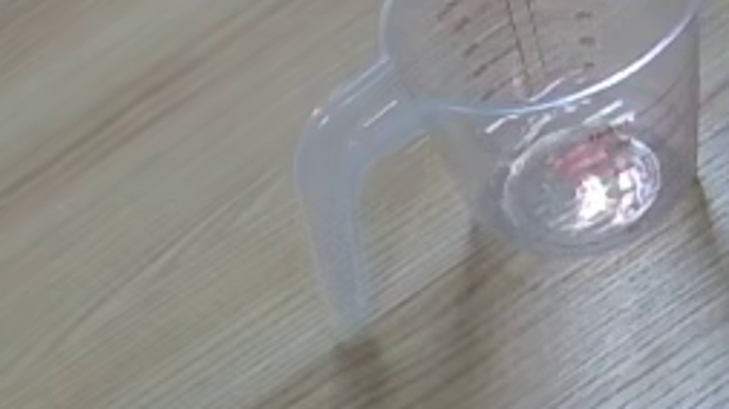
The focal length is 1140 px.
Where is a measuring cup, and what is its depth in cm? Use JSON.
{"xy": [540, 27], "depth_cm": 37.1}
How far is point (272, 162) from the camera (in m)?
0.45
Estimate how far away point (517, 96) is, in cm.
39.0
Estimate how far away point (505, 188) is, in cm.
34.7
